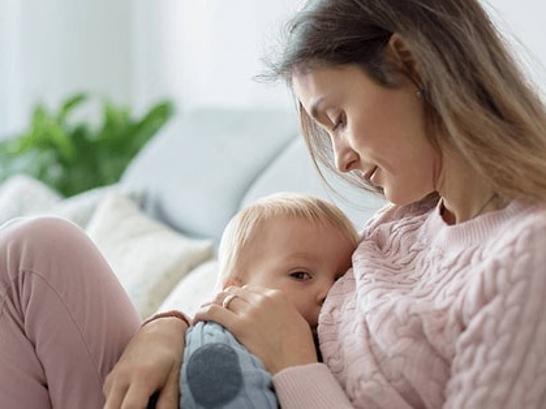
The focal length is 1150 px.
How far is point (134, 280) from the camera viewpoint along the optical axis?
2.42 m

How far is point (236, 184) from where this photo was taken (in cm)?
257

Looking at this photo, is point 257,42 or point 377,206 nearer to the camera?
point 377,206

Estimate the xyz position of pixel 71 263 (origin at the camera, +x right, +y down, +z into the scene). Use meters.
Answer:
(-0.27, 0.08, 1.54)

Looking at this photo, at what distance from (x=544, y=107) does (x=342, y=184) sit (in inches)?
26.5

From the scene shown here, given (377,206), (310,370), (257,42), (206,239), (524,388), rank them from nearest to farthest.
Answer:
(524,388) < (310,370) < (377,206) < (206,239) < (257,42)

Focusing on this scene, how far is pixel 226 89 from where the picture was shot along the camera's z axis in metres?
3.59

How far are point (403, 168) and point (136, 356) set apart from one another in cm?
41

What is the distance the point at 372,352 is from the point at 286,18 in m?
0.48

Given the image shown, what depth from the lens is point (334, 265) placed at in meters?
1.65

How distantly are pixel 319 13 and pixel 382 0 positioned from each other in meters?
0.09

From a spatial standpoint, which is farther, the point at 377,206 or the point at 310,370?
the point at 377,206

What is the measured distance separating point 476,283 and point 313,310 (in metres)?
0.42

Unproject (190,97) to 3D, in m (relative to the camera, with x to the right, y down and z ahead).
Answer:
(-0.28, -0.37, 3.93)

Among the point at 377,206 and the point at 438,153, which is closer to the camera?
the point at 438,153

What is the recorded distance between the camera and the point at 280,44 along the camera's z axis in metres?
1.56

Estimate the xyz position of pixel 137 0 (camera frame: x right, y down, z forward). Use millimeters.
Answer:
(-522, -786, 4432)

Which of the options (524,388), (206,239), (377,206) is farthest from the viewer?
(206,239)

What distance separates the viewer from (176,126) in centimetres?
304

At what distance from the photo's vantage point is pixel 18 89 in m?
4.30

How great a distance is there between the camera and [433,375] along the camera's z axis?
1.28 metres

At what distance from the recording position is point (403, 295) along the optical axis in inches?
54.4

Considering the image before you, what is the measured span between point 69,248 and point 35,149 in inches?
87.3
